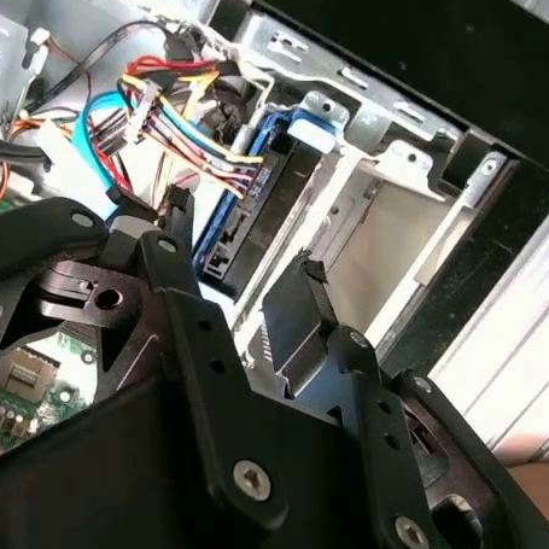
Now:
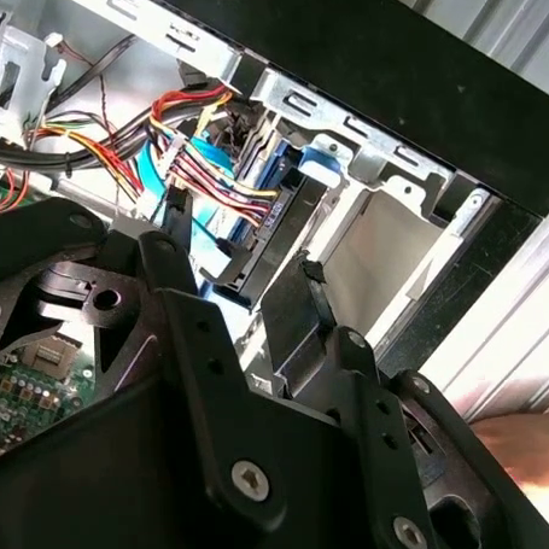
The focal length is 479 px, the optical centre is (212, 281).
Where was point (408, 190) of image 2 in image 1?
[412, 157]
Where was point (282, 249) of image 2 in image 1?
[272, 228]
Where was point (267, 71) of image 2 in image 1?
[250, 13]
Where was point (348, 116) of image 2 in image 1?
[342, 64]
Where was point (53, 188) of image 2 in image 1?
[35, 191]
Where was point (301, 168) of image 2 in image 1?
[290, 130]
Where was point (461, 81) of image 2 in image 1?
[470, 20]
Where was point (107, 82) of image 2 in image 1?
[95, 81]
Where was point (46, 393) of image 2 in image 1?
[19, 419]
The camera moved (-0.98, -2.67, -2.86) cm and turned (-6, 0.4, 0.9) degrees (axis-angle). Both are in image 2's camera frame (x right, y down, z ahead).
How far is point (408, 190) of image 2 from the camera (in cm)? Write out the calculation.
Match in image 1: (412, 157)
Lens distortion: small
Without the rotation = (412, 157) rotated by (6, -0.4, -0.9) degrees = (412, 99)
Parallax in y = 99 - 190 = -91 px
Pixels from centre = 99 - 281 = -182 px
Depth = (focal length × move down - pixels from centre × move ahead) / parallax = (479 × (-2.67) - (-182) × (-2.86)) / (-91) = (-1278.93 - 520.52) / (-91) = -1799.45 / (-91) = 19.8 cm
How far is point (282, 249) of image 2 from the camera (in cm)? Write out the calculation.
Match in image 1: (272, 228)
Lens distortion: small
Without the rotation = (272, 228) rotated by (6, -0.4, -0.9) degrees = (268, 176)
Parallax in y = 176 - 249 = -73 px
Pixels from centre = 176 - 281 = -105 px
Depth = (focal length × move down - pixels from centre × move ahead) / parallax = (479 × (-2.67) - (-105) × (-2.86)) / (-73) = (-1278.93 - 300.3) / (-73) = -1579.23 / (-73) = 21.6 cm
